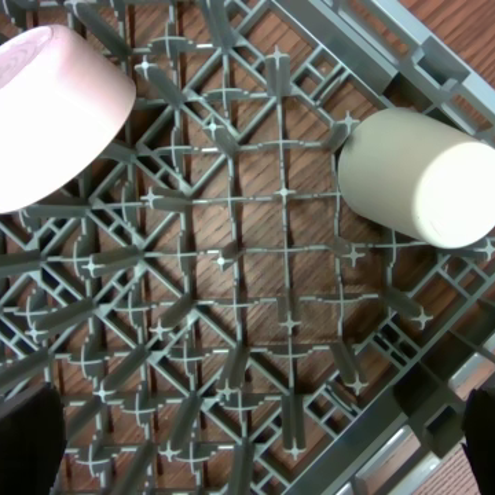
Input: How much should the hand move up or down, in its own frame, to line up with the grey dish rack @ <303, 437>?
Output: 6.4in down
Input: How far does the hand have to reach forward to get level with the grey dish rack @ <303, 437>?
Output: 5.5in
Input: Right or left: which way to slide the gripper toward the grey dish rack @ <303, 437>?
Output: right
